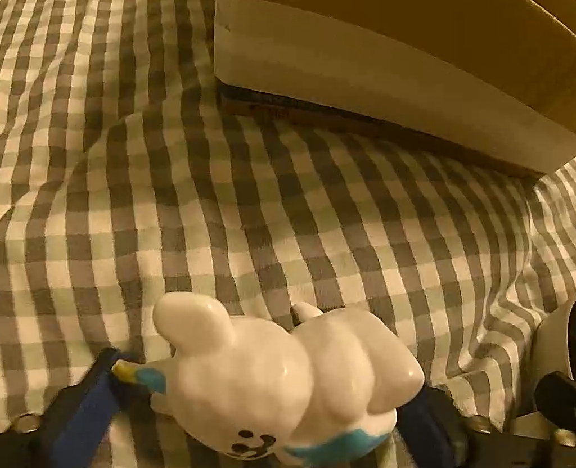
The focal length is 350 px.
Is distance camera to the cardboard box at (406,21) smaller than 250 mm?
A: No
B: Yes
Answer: B
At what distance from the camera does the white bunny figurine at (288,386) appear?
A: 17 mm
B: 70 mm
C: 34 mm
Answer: B
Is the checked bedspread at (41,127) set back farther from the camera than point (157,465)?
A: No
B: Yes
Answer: B
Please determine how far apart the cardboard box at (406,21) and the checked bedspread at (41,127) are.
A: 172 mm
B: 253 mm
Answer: A
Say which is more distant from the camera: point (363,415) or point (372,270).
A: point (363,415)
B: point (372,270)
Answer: B
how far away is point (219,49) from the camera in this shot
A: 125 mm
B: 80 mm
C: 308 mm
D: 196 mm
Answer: A
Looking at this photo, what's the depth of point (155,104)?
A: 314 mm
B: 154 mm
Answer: B
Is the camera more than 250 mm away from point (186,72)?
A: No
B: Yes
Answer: A
